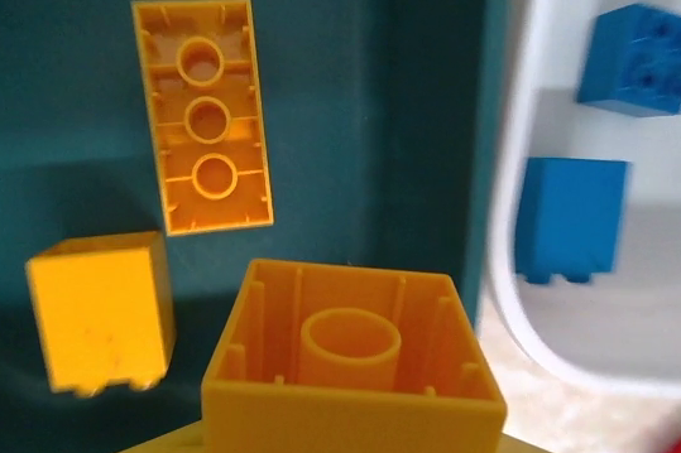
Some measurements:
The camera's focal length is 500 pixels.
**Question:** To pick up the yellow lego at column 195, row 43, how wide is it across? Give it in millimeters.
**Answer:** 31 mm.

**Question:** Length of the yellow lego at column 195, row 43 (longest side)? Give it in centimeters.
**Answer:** 6.4 cm.

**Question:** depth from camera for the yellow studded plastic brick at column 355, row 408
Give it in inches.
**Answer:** 2.1 in.

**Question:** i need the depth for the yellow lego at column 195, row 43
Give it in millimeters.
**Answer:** 136 mm.

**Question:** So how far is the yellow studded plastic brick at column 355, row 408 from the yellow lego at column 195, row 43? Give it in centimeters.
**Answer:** 11.9 cm.

